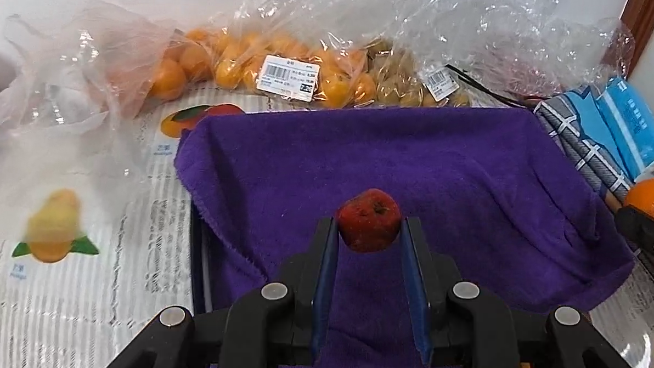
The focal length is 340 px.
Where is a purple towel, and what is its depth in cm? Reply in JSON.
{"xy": [497, 197], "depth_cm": 27.8}
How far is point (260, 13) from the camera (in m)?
0.330
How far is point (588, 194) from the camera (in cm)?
26.5
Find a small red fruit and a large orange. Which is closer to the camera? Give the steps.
Small red fruit: at (368, 219), depth ≈ 11.5 cm
Large orange: at (652, 197), depth ≈ 14.7 cm
Comparison: 11.5 < 14.7
Answer: small red fruit
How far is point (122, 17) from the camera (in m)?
0.204
